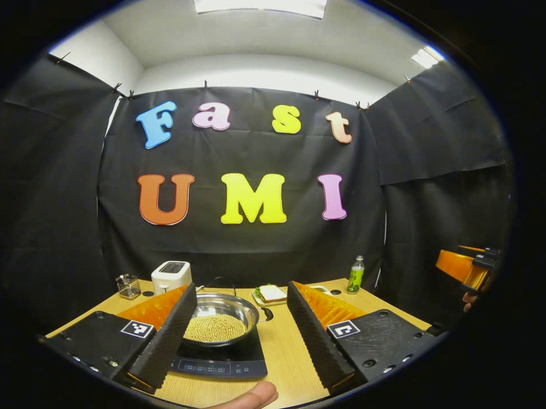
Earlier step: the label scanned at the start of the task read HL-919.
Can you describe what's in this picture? A wide-angle view shows a two-jawed gripper over a wooden table with a pan of small pale yellow round items on a cooktop, a white appliance and a green bottle, in front of black curtains with colourful letters.
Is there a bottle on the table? Yes, a green one.
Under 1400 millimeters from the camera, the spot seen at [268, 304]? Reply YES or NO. YES.
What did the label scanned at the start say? The label read HL-919.
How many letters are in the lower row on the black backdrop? There are three letters in the lower row.
